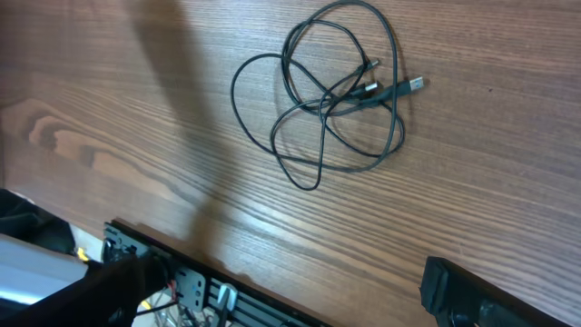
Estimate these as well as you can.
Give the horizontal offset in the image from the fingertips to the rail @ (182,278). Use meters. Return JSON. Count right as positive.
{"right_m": -0.165}

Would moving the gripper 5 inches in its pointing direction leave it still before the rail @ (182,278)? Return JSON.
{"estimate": true}

